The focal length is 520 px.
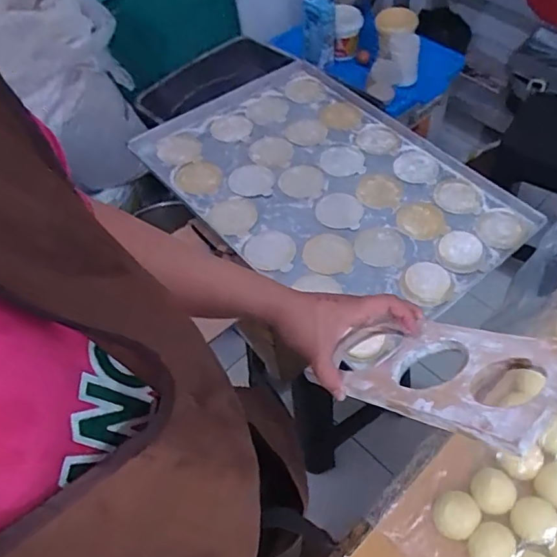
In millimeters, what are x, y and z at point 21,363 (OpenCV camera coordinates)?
(-104, 35, 223)

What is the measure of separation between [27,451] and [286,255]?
2.047 feet

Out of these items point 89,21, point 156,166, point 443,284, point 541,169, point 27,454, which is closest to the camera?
point 27,454

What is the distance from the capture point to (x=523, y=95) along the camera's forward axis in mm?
1893

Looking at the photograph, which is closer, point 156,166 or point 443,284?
point 443,284

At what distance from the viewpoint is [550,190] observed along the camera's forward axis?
1.699m

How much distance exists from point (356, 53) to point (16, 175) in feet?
5.743

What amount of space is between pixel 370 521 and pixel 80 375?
1.432 ft

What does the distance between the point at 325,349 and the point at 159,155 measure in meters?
0.637

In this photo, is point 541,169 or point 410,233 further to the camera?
point 541,169

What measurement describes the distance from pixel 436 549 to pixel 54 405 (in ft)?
1.513

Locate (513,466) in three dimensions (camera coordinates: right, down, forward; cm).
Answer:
(26.5, 21.2, 54.3)

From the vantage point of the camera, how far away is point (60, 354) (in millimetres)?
236

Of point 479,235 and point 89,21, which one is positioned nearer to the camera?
point 479,235

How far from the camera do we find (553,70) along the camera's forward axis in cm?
201.7

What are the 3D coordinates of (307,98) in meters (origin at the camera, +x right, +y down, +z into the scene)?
(0.062, -0.356, 1.051)

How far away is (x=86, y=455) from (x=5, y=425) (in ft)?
0.112

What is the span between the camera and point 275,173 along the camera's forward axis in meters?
0.915

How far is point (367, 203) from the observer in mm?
856

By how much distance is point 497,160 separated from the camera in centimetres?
176.7

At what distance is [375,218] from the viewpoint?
833 millimetres

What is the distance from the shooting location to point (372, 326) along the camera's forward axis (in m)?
0.547

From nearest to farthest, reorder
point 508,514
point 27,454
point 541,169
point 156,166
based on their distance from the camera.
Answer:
point 27,454, point 508,514, point 156,166, point 541,169
